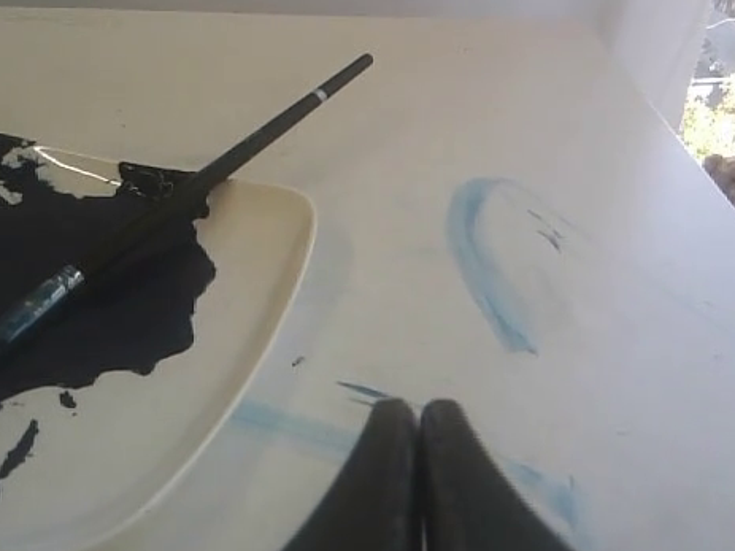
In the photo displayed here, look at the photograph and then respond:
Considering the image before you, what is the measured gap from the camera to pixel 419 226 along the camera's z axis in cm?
43.9

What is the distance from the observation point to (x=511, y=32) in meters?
0.686

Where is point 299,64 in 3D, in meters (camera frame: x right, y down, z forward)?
(-0.053, -0.166, 0.614)

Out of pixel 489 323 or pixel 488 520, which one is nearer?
pixel 488 520

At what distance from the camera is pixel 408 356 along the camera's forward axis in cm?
35.6

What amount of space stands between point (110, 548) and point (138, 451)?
0.127 ft

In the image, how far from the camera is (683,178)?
490mm

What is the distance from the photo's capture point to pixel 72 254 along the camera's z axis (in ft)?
1.305

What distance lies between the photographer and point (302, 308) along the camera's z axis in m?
0.380

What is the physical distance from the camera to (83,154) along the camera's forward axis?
1.469ft

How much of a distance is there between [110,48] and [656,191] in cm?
42.4

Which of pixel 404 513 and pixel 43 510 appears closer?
pixel 404 513

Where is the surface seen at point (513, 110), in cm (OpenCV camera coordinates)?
(10.6, -12.0, 56.2)

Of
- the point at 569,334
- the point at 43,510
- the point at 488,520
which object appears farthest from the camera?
the point at 569,334

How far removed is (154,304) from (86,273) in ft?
0.108

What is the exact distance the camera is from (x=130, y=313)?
0.366 meters

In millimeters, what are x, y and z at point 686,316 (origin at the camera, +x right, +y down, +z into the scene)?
(158, 20, 383)

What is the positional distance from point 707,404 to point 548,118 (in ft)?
0.903

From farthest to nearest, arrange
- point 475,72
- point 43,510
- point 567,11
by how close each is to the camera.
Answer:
point 567,11 → point 475,72 → point 43,510

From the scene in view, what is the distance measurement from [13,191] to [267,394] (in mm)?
204

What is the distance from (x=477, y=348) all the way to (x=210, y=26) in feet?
1.423

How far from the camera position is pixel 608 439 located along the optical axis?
0.321 m
